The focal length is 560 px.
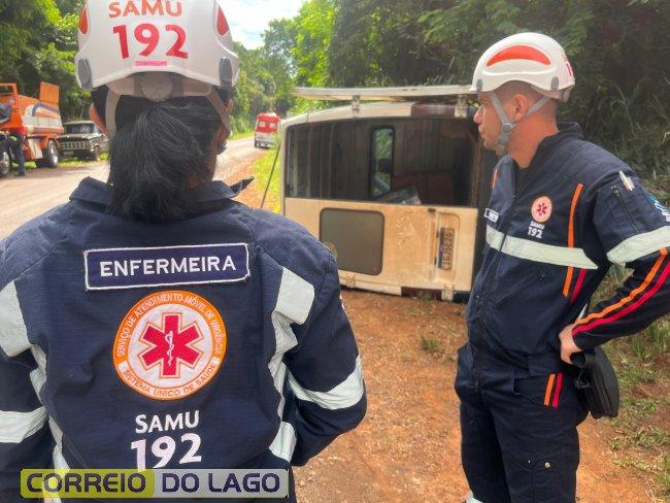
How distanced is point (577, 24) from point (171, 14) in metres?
5.18

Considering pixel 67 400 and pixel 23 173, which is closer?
pixel 67 400

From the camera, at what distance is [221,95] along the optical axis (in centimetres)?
138

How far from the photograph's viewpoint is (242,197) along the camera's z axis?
13.0 m

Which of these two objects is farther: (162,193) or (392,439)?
(392,439)

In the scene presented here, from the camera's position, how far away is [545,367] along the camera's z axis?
6.93 ft

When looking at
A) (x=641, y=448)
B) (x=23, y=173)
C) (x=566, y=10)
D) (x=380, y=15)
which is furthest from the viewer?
(x=23, y=173)

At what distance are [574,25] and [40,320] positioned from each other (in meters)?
5.69

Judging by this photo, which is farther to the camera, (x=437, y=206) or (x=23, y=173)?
(x=23, y=173)

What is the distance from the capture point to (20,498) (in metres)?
1.38

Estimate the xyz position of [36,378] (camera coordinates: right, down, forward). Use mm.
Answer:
(-662, 282, 1237)

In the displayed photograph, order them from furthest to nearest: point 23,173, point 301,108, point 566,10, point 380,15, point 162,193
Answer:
point 301,108, point 23,173, point 380,15, point 566,10, point 162,193

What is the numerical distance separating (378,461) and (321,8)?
11.4 meters

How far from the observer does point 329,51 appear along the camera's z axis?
10266mm

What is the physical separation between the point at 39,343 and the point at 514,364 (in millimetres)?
1698

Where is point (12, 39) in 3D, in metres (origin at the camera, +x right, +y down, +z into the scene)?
(-10.90, -7.17, 18.88)

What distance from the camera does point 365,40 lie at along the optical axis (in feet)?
31.2

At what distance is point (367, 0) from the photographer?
884cm

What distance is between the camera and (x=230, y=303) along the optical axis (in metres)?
1.19

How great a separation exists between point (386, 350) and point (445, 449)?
152 cm

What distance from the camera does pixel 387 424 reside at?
375cm

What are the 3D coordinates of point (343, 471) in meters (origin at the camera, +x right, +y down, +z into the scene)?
(0.05, 1.28, 3.25)

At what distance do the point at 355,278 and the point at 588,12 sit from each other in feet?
11.7
